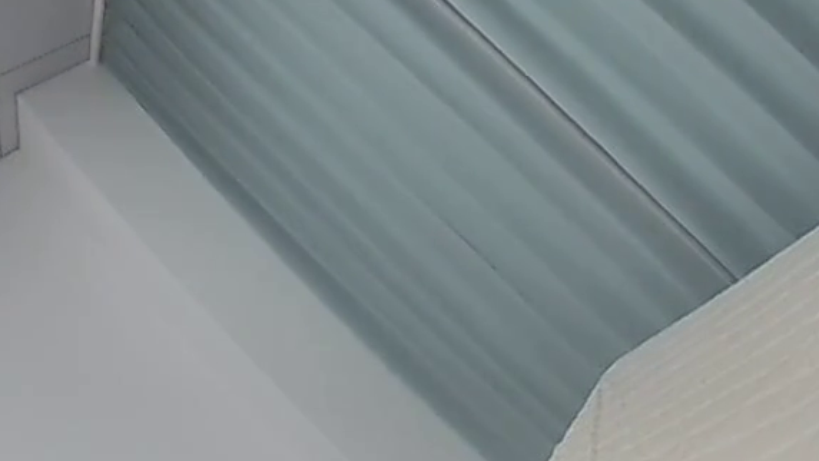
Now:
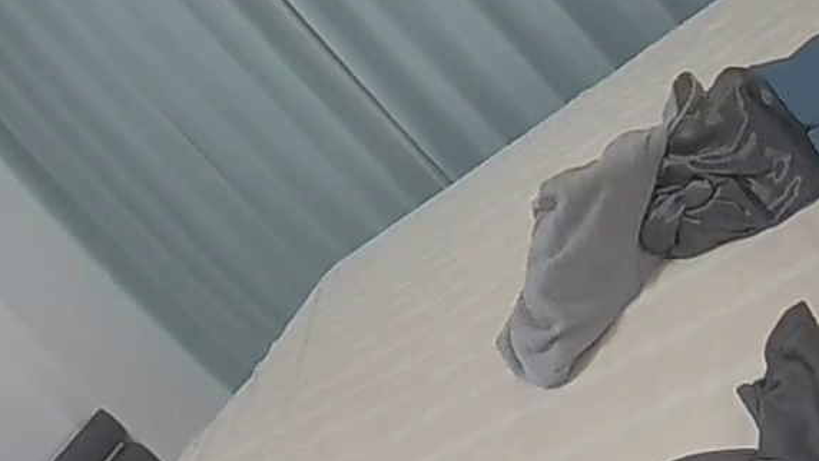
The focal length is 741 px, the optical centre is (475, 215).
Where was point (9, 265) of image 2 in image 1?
[286, 355]
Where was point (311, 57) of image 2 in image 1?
[578, 153]
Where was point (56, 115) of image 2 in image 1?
[327, 213]
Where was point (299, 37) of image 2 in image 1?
[566, 134]
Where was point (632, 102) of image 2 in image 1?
out of view
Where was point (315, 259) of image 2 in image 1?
[589, 350]
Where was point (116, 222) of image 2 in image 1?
[388, 313]
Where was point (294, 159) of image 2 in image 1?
[565, 253]
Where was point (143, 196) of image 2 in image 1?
[415, 289]
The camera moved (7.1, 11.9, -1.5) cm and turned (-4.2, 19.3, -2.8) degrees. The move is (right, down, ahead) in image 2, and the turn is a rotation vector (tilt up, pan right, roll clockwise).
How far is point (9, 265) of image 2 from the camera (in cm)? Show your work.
Same point in image 1: (286, 355)
Lens distortion: too large to triangulate
Depth by eye ≈ 268.2 cm
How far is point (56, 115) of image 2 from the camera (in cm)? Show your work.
Same point in image 1: (327, 213)
Lens distortion: too large to triangulate
Depth by eye ≈ 257.5 cm
